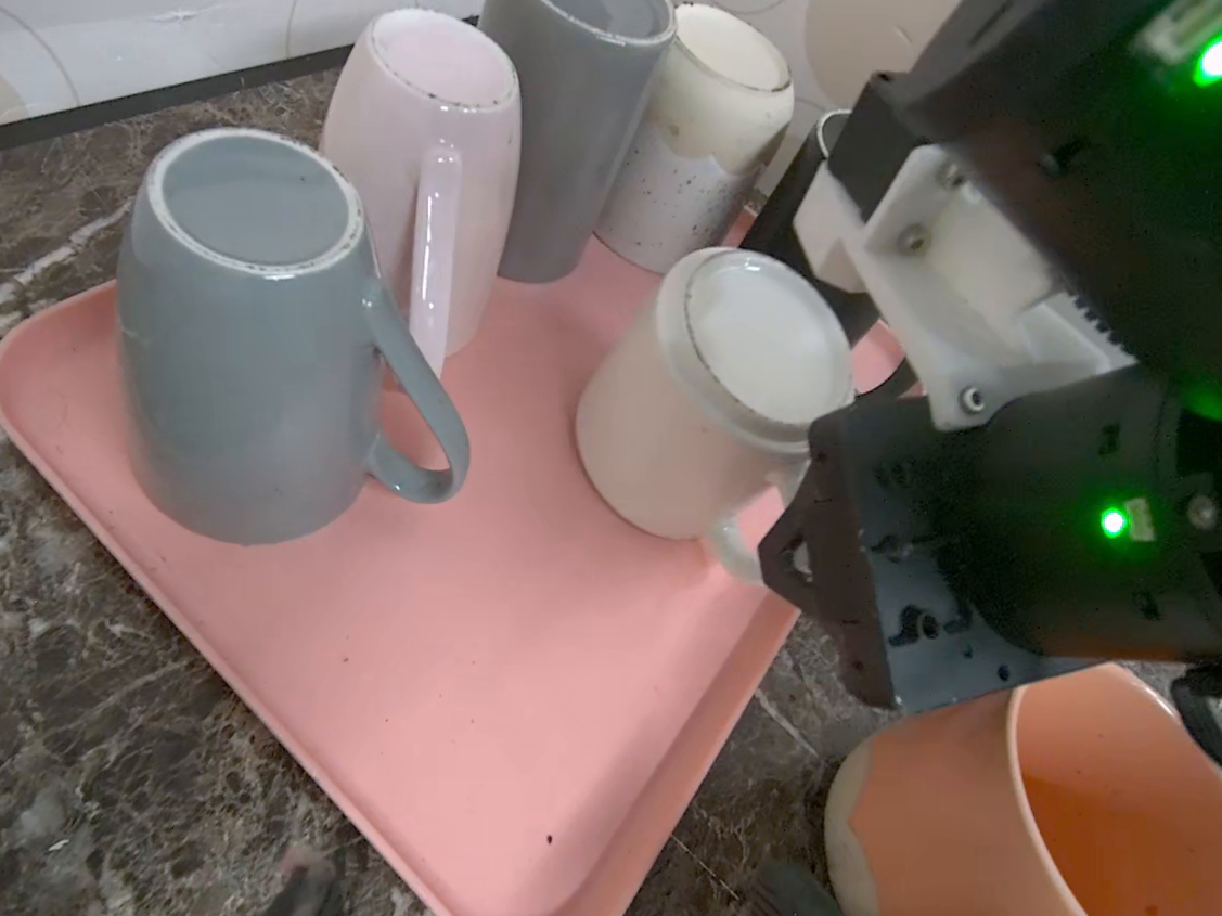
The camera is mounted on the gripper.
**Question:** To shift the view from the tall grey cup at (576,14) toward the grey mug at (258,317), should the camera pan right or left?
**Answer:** left

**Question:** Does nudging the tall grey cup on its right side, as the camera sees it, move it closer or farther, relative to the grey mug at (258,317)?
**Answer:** closer

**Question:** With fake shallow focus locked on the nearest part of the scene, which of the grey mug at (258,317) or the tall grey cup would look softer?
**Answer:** the tall grey cup

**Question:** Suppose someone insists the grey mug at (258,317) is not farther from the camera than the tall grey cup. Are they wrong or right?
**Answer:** right

